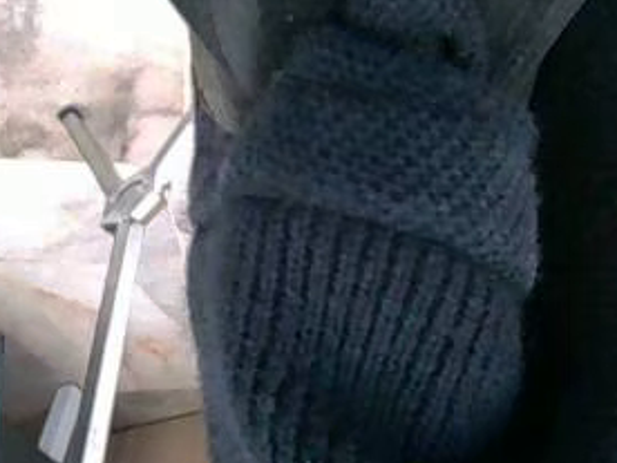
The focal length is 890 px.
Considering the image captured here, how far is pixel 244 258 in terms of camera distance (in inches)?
2.45

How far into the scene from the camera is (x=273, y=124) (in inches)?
2.40

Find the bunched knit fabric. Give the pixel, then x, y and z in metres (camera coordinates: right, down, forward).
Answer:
(508, 414), at (0.014, 0.013, 0.064)

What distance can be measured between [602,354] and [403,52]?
0.093 feet

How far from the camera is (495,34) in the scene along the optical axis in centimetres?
6.4

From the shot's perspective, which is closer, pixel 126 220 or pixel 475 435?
pixel 475 435

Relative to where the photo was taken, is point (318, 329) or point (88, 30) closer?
point (318, 329)

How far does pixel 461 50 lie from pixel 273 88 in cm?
1.3

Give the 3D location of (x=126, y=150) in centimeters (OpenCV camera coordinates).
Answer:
(-25.5, -11.2, 125.4)

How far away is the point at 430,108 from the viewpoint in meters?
0.059

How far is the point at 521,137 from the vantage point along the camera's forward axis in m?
0.064

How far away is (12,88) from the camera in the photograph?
3.922 feet

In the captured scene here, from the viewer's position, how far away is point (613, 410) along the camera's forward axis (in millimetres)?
65

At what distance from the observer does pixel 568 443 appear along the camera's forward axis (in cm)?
6.3

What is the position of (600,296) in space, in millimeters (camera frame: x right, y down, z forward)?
(24, 5, 73)

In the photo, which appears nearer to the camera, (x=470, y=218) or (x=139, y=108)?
(x=470, y=218)

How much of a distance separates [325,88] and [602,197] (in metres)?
0.034
